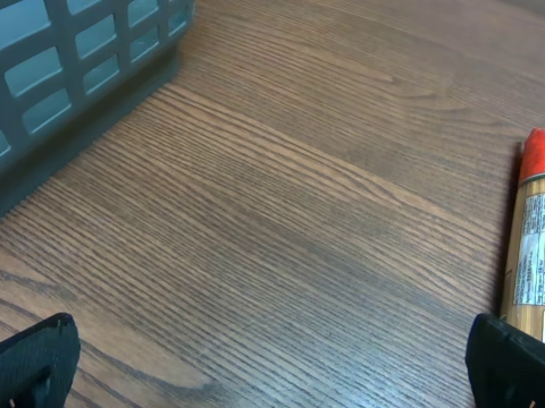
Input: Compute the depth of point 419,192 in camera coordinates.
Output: The depth is 0.249m.
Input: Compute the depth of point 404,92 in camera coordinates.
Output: The depth is 0.316m.
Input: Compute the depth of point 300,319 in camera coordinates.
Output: The depth is 0.187m.
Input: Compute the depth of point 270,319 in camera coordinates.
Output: The depth is 0.185m.
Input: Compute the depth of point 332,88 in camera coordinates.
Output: The depth is 0.304m.
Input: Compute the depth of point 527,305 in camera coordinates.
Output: The depth is 0.183m.
